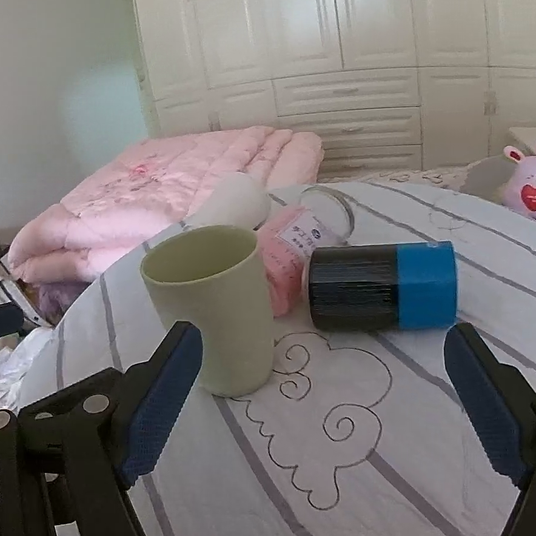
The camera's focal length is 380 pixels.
**Would the black tube located at [382, 287] make it through a 30 millimeters-wide passage?**
No

**Which lies at a shorter distance from the camera: the black tube located at [382, 287] or the pink jar located at [295, 250]?**
The black tube is in front.

**Before I go further, how long is the black tube located at [382, 287]? (in mm)**
Roughly 105 millimeters at its longest.

